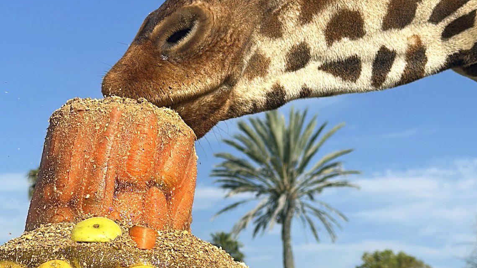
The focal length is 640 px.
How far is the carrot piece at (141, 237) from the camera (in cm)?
143.8
